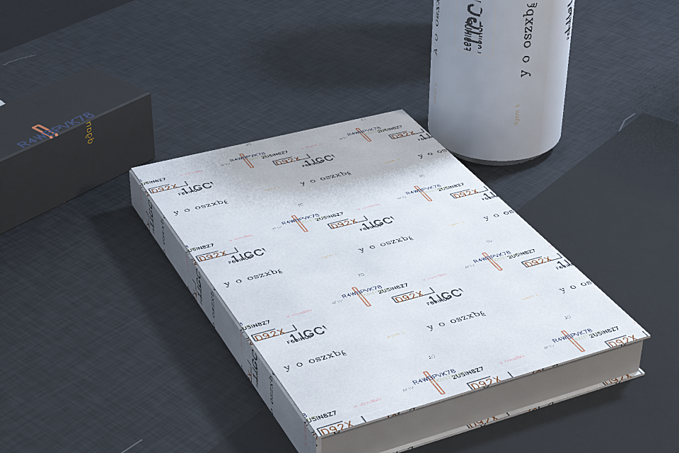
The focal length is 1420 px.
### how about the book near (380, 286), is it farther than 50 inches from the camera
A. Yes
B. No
B

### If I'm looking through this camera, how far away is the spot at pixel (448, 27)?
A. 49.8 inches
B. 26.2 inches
B

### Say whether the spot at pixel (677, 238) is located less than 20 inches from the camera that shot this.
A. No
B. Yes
A

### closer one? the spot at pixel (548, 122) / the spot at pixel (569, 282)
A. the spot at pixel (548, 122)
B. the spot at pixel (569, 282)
B

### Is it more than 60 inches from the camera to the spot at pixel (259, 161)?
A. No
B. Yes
A

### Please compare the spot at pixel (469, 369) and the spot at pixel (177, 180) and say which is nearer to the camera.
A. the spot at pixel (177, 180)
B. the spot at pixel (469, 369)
B

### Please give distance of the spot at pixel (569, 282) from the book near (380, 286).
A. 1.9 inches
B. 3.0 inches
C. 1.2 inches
B

